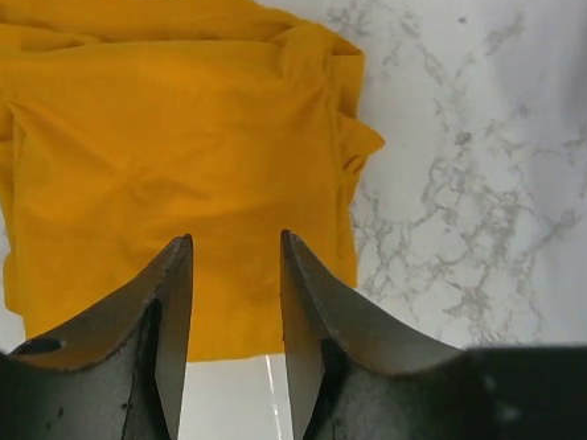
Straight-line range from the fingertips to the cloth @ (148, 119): 15.7 cm.
